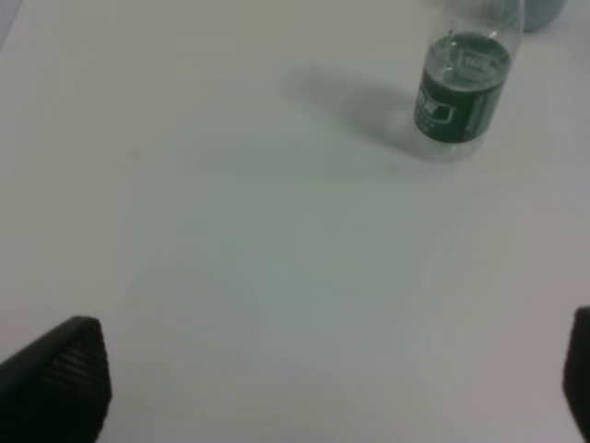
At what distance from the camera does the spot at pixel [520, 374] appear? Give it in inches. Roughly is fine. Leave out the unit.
12
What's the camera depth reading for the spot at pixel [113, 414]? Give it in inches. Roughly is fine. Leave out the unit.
12
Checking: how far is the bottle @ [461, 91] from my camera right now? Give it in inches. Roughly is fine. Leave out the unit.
14
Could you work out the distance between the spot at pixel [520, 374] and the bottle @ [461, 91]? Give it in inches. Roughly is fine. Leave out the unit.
7
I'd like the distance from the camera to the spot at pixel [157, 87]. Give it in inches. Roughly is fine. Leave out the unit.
18
